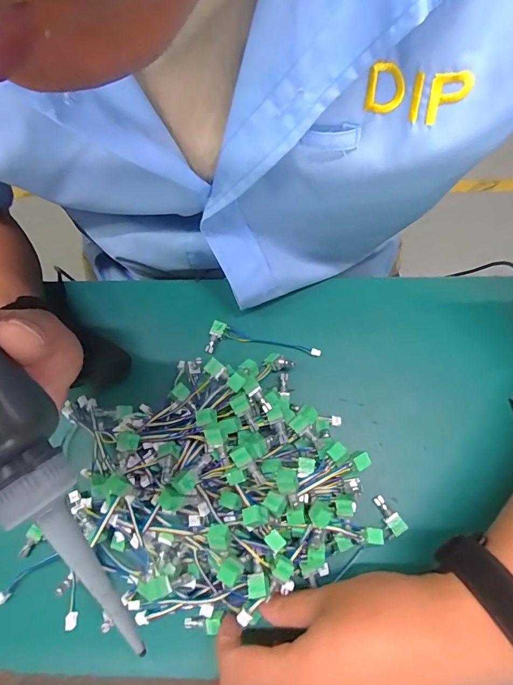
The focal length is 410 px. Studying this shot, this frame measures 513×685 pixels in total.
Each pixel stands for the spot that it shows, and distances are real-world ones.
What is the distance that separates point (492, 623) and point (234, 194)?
26.2 centimetres

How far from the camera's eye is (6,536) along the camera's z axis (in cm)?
44.6

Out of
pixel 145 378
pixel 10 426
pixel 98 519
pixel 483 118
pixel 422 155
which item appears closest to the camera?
pixel 10 426

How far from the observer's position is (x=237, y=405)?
0.278 metres

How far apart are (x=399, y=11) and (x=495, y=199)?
1.019 metres

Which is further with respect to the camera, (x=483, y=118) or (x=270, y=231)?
(x=270, y=231)

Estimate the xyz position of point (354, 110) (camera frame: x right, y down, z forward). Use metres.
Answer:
(0.049, -0.117, 0.206)

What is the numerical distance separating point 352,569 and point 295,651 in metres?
0.089

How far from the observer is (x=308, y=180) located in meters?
0.247

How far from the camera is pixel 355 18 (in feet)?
0.533

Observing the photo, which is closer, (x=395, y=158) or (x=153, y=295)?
(x=395, y=158)

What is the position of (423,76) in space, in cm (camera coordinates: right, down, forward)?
(7.3, -11.7, 17.9)

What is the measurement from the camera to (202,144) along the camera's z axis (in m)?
0.259

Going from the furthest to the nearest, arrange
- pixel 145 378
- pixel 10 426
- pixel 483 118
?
pixel 145 378
pixel 483 118
pixel 10 426

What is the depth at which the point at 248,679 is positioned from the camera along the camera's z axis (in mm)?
227

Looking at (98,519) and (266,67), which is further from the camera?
(98,519)

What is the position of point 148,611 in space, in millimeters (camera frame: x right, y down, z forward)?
(-75, 186, 282)

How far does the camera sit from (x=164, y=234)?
13.07 inches

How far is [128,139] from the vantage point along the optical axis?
0.224 meters

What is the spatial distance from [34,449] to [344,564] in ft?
0.775

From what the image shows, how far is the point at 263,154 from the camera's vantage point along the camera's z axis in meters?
0.216

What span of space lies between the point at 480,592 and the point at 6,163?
36.2 centimetres

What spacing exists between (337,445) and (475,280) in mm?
210
